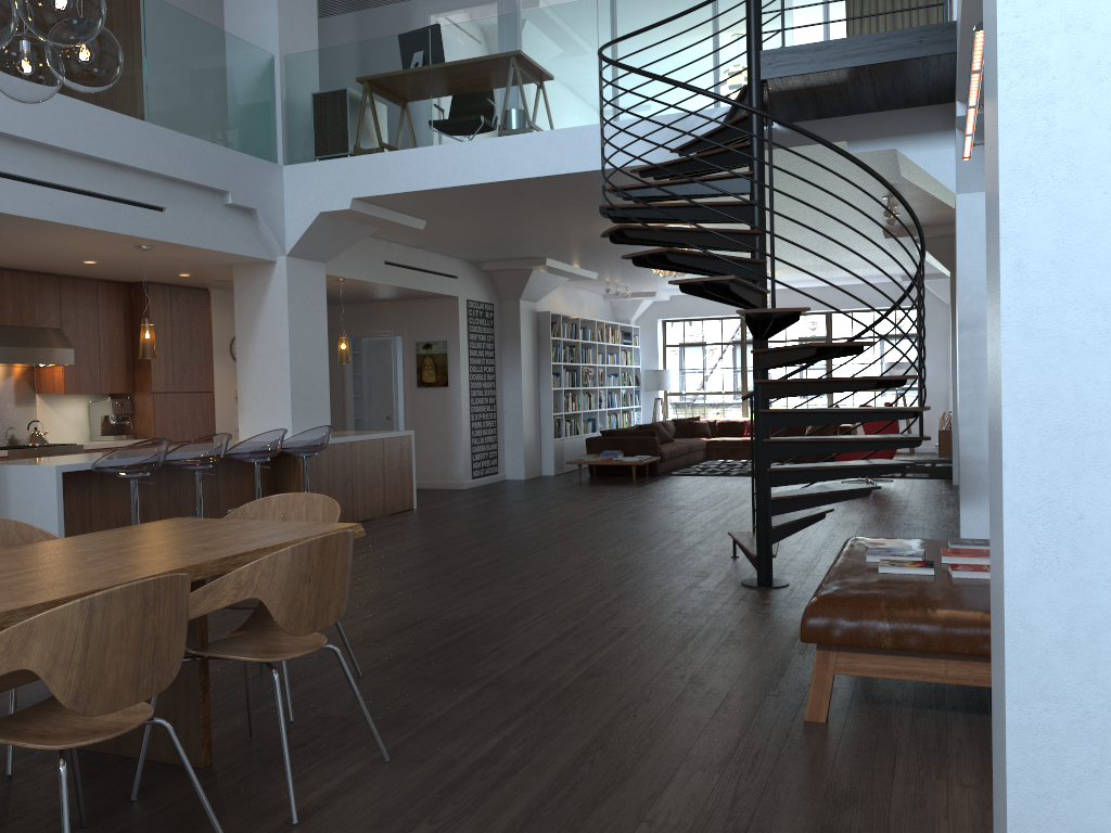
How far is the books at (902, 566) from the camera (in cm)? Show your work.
Opposite edges: (878, 566), (934, 569)
True size ≈ 24.2 cm
Size in the image = √((934 − 878)² + (569 − 566)²) = 56 px
Focal length ≈ 960 px
Depth = focal length × true size ÷ size in the image = 960 × 24.2 ÷ 56 = 414.9 cm
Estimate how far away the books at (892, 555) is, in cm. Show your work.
Opposite edges: (865, 555), (925, 553)
True size ≈ 27.2 cm
Size in the image = √((925 − 865)² + (555 − 553)²) = 60 px
Depth = focal length × true size ÷ size in the image = 960 × 27.2 ÷ 60 = 435.2 cm
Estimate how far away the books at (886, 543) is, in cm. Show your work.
Opposite edges: (864, 542), (914, 543)
True size ≈ 24.6 cm
Size in the image = √((914 − 864)² + (543 − 542)²) = 50 px
Depth = focal length × true size ÷ size in the image = 960 × 24.6 ÷ 50 = 472.3 cm
